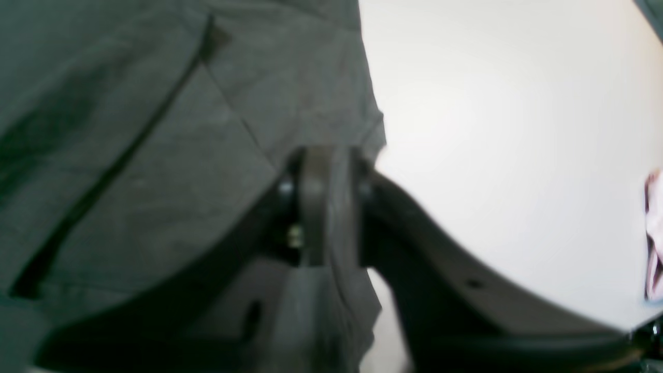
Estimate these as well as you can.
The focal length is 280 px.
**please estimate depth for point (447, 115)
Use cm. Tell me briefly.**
In camera coordinates, point (447, 115) has a depth of 26.3 cm.

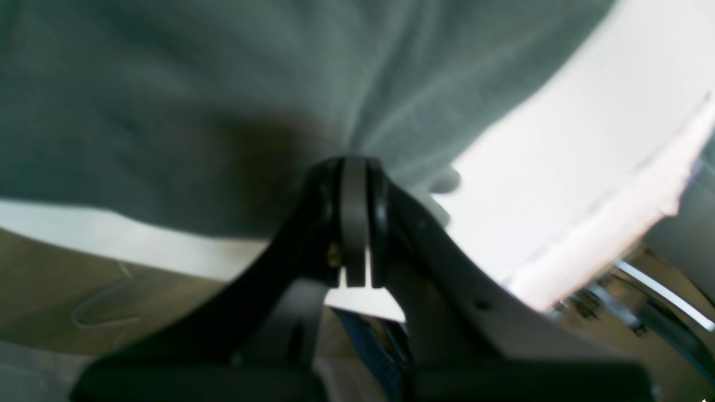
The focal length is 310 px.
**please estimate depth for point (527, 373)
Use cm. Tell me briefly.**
In camera coordinates, point (527, 373) has a depth of 3.7 cm.

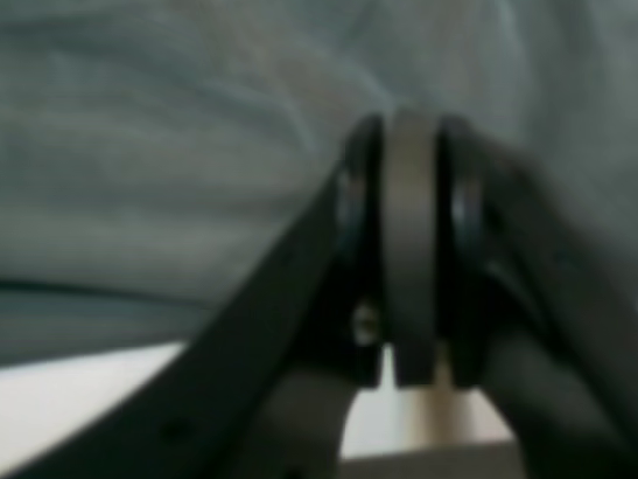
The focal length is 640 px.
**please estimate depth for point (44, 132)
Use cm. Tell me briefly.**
In camera coordinates, point (44, 132) has a depth of 14.9 cm.

